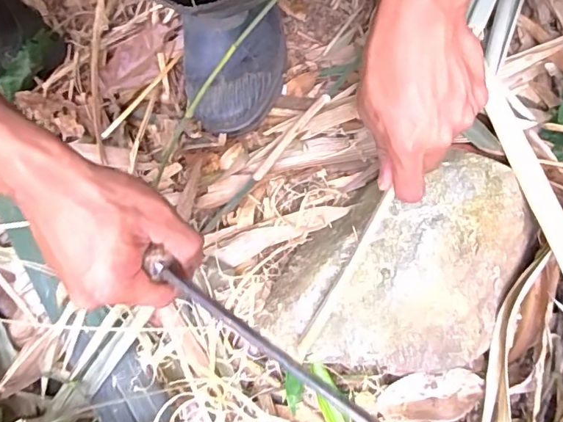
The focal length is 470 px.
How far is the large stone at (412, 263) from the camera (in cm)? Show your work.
Edge pixels: (257, 326), (510, 170)
True span ≈ 24.5 cm
Span in pixels = √((510 - 257)² + (326 - 170)²) = 297 px
Depth = focal length × true span / span in pixels = 470 × 24.5 / 297 = 38.8 cm
